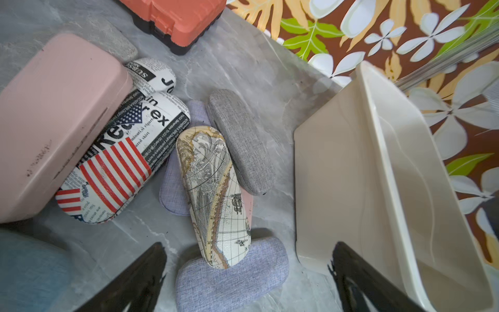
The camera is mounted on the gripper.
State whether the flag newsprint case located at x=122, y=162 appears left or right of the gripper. I'd say left.
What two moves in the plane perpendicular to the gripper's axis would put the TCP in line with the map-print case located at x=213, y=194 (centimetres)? Shift 3.9 centimetres left and 4.0 centimetres down.
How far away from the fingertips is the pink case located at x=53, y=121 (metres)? 0.194 metres, roughly.
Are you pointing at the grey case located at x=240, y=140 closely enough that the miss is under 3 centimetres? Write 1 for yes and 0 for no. 1
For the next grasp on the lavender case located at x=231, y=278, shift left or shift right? The answer is left.
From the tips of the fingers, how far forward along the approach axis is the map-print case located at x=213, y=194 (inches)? 3.7 inches ahead.
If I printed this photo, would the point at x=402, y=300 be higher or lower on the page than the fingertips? In the photo, the point at x=402, y=300 appears lower than the fingertips.
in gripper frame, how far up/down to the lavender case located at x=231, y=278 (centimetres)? It's 13.5 centimetres down in the gripper's frame.
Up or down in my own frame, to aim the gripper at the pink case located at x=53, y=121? Shift up.
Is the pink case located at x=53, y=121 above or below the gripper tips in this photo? In the photo, the pink case located at x=53, y=121 is above the gripper tips.
